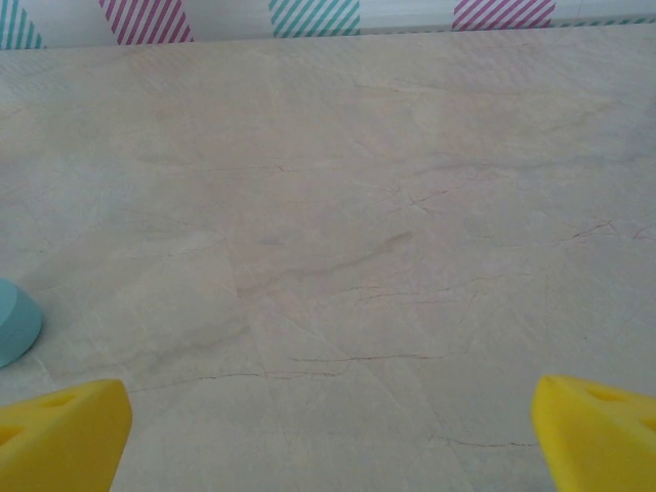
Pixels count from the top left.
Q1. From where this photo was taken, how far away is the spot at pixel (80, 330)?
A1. About 19.5 centimetres.

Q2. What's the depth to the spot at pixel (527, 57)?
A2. About 32.0 centimetres.

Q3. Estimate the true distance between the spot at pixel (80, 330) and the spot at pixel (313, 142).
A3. About 17.7 centimetres.

